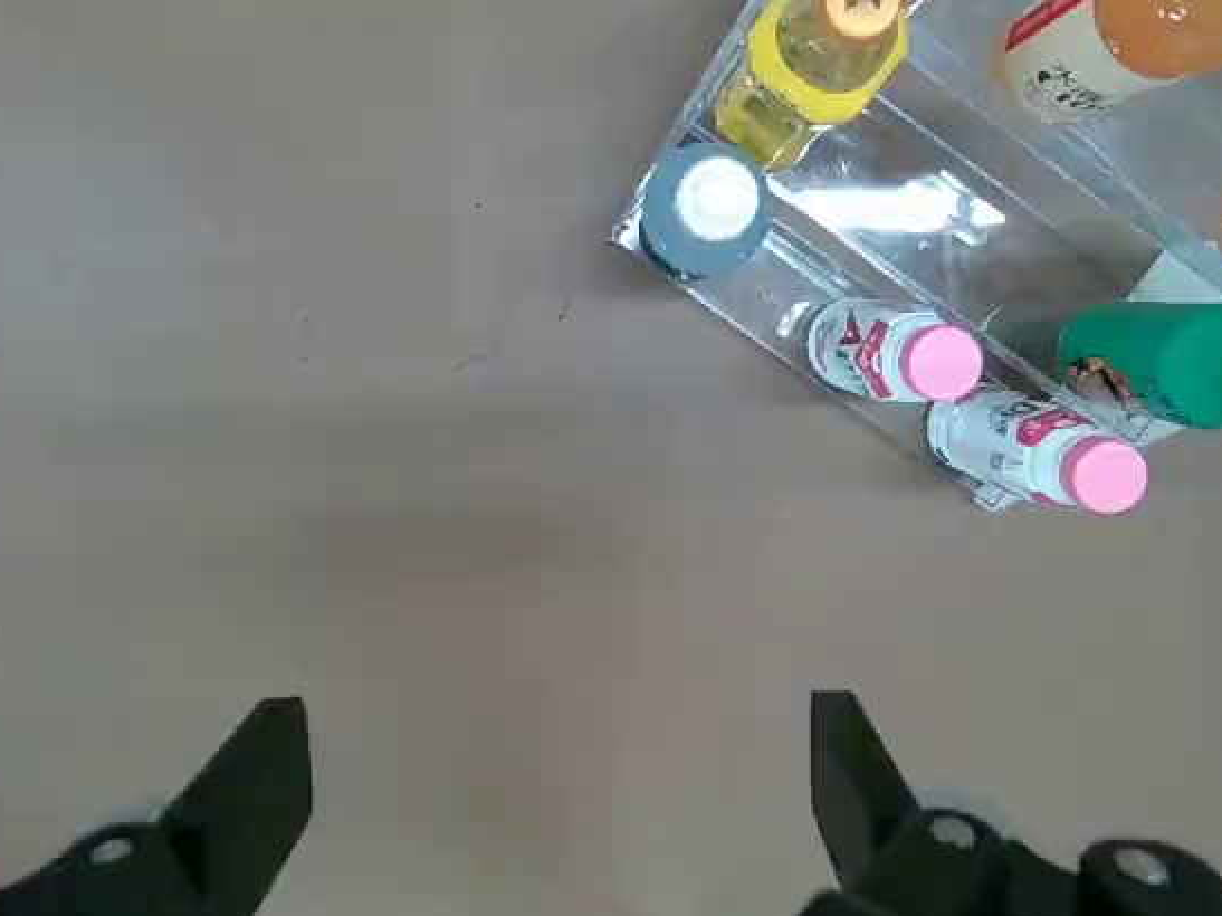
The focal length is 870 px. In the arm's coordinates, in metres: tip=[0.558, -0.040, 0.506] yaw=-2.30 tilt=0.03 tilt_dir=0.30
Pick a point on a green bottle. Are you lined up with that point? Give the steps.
Green bottle: pixel (1205, 365)
Where the gripper would land: (622, 402)
Offset right in the image ≈ 0.289 m
Offset up in the image ≈ 0.041 m
Image right, in the arm's axes = (cos(yaw), sin(yaw)) = (cos(-2.30), sin(-2.30)) = (-0.666, -0.746)
Image up, in the arm's axes = (-sin(yaw), cos(yaw)) = (0.746, -0.666)
Move = offset right · image right + offset up · image up = 0.289 · (-0.666, -0.746) + 0.041 · (0.746, -0.666) = (-0.162, -0.243) m
Target = tip + move = (0.558, -0.040) + (-0.162, -0.243) = (0.396, -0.283) m
Length of the move = √((-0.162)² + (-0.243)²) = 0.292 m
Lined up (within 0.02 m)? 0.292 ≥ 0.02, so no
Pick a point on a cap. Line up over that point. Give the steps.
Cap: pixel (1100, 472)
Where the gripper would land: (622, 402)
Offset right in the image ≈ 0.255 m
Offset up in the image ≈ -0.017 m
Image right, in the arm's axes = (cos(yaw), sin(yaw)) = (cos(-2.30), sin(-2.30)) = (-0.666, -0.746)
Image up, in the arm's axes = (-sin(yaw), cos(yaw)) = (0.746, -0.666)
Move = offset right · image right + offset up · image up = 0.255 · (-0.666, -0.746) + (-0.017) · (0.746, -0.666) = (-0.183, -0.179) m
Target = tip + move = (0.558, -0.040) + (-0.183, -0.179) = (0.375, -0.219) m
Length of the move = √((-0.183)² + (-0.179)²) = 0.256 m
Lined up to begin with (within 0.02 m)? 0.256 ≥ 0.02, so no
